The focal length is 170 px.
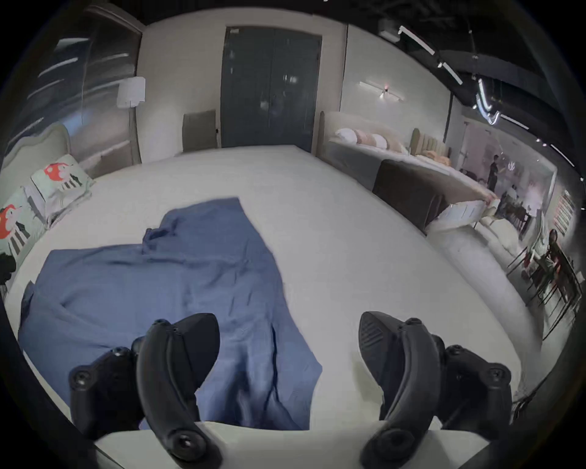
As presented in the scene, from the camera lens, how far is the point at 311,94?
2108mm

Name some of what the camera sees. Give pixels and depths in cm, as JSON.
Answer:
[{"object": "T-shirt", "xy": [158, 285], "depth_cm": 17.6}]

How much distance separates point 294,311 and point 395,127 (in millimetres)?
3989

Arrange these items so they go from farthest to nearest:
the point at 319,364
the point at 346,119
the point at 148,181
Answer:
the point at 346,119, the point at 148,181, the point at 319,364

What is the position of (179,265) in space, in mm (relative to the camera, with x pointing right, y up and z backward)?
(-159, -41, -207)

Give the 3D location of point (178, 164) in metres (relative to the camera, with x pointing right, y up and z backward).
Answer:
(-0.571, 0.352, -0.694)

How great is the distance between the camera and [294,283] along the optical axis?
0.22 m

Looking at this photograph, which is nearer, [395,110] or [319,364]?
[319,364]

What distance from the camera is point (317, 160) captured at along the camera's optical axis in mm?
803

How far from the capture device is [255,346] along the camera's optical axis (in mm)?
145

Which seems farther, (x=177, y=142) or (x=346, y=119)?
(x=346, y=119)

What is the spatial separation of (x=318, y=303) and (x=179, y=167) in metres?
0.81

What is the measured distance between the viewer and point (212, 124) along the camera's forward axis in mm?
1454

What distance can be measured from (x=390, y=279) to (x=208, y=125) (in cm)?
200.3

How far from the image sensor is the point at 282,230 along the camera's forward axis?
0.30 metres

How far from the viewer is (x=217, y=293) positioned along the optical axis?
18.5cm

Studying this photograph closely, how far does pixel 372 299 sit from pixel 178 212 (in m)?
0.38

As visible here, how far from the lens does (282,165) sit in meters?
0.66
